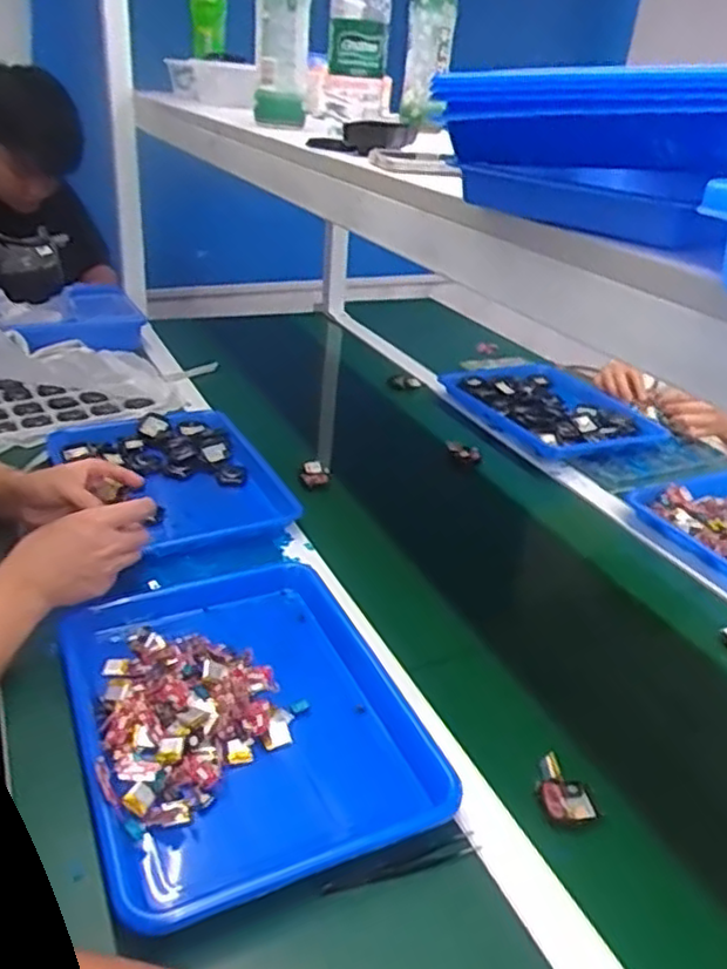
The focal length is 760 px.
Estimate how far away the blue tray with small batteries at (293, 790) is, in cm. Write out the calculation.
Edges: (109, 902), (451, 767)
Physical size: about 31.1 cm
Size in the image = sqrt((451 - 109)^2 + (902 - 767)^2) = 368 px
Distance = focal length * physical size / size in the image = 760 * 31.1 / 368 = 64.2 cm
